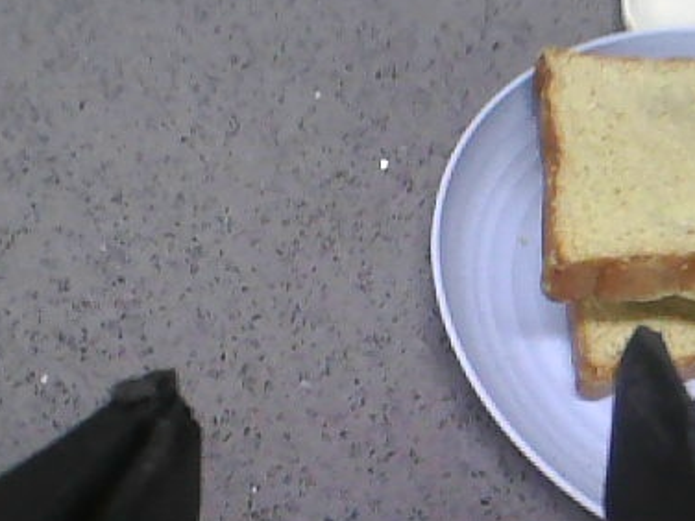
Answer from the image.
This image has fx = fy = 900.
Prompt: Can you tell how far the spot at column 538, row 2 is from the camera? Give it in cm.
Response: 41.9

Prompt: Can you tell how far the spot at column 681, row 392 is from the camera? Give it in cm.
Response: 9.9

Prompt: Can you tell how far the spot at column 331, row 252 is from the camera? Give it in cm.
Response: 35.1

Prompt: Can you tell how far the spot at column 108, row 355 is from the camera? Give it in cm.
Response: 33.2

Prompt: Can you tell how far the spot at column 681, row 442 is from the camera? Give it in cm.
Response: 9.4

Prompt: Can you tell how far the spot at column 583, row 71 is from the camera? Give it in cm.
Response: 32.9

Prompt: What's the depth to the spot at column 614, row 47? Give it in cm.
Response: 36.1

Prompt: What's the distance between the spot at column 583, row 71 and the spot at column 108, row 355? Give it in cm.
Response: 20.1

